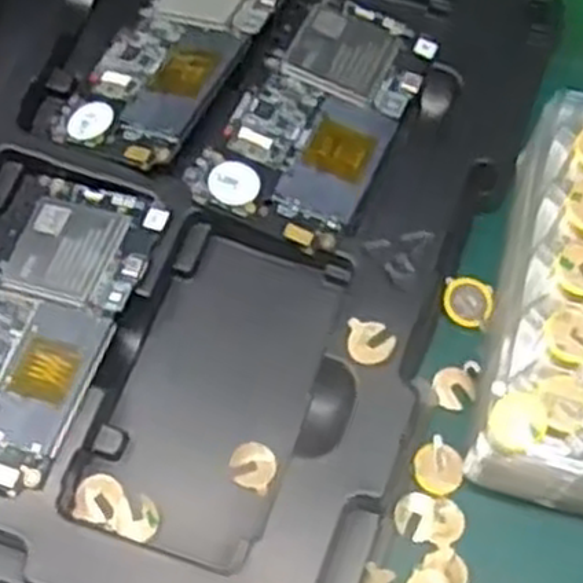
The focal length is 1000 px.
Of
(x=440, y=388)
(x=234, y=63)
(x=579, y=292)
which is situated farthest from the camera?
(x=234, y=63)

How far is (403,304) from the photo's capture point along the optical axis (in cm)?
38.8

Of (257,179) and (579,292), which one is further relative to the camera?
(257,179)

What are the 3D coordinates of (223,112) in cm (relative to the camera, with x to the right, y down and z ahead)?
(-2.8, -7.3, 42.0)

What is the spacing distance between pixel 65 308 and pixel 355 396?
0.381 feet

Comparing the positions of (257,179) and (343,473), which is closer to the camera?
(343,473)

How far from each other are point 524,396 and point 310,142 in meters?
0.147

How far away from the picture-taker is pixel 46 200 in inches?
16.21

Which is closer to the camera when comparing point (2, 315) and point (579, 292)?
point (579, 292)

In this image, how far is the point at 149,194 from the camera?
40.2 centimetres

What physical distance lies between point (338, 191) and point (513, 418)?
12.5 cm

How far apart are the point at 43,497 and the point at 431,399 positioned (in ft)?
0.496

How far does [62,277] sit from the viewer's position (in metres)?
0.393

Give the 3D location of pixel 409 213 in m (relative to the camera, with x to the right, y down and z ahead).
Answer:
(0.047, -0.031, 0.405)

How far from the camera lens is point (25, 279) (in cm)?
39.6

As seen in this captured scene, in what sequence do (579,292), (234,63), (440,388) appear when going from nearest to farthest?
(579,292) → (440,388) → (234,63)

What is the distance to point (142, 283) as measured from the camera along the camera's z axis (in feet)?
1.269

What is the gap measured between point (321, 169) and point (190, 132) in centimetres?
5.5

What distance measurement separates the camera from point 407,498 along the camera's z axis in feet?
1.216

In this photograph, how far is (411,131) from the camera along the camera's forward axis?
424mm

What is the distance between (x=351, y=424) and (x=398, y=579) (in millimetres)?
60

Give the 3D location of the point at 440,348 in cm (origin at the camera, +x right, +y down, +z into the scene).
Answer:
(6.0, 2.3, 39.9)

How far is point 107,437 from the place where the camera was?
0.375 meters
